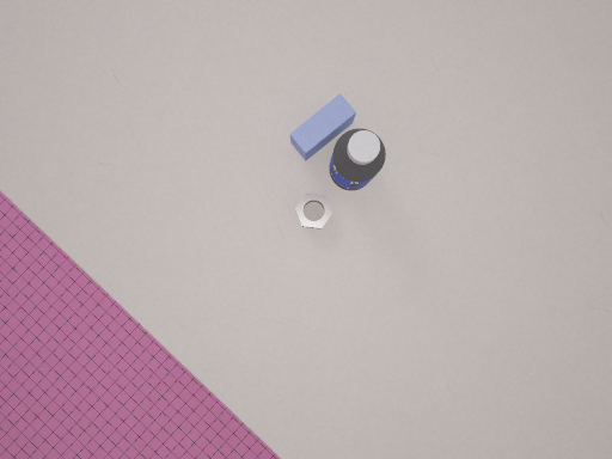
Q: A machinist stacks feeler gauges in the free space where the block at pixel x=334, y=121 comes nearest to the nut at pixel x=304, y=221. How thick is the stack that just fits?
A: Approx. 1.6 in.
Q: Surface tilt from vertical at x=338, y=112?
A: Approx. 90 deg.
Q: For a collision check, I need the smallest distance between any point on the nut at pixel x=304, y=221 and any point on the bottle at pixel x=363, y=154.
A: Approx. 0.8 in.
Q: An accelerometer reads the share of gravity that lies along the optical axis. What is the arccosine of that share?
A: Approx. 2 deg.
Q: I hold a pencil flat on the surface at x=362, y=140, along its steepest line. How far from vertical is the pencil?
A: Approx. 90 deg.
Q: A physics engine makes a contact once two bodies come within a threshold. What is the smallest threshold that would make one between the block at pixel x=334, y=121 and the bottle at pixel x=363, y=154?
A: Approx. 0.6 in.
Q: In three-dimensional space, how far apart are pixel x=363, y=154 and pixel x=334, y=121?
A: Approx. 3.6 in.
